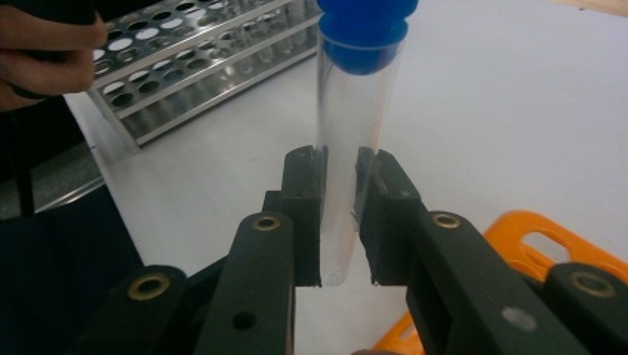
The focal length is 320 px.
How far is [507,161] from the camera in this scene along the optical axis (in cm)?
23.1

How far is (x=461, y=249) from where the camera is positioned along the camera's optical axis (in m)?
0.064

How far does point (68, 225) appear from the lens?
0.300 metres

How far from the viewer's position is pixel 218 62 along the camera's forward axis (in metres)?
0.289

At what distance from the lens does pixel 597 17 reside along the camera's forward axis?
342 millimetres

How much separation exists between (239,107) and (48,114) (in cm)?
118.6

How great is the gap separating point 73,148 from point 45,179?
15.9cm

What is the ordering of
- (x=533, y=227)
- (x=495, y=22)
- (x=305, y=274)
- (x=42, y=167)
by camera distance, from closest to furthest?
1. (x=305, y=274)
2. (x=533, y=227)
3. (x=495, y=22)
4. (x=42, y=167)

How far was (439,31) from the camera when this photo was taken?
0.360 metres

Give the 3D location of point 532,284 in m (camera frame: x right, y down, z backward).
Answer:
(0.044, 0.022, -0.065)

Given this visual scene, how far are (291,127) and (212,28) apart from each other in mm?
105

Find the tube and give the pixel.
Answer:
(353, 133)

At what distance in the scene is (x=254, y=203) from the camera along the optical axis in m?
0.233

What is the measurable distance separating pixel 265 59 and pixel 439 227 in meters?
0.291

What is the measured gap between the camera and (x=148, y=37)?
10.53 inches

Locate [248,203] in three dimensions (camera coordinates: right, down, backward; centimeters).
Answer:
(-4.7, 1.9, -23.4)

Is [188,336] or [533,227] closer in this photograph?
[188,336]

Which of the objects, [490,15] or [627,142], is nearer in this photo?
[627,142]
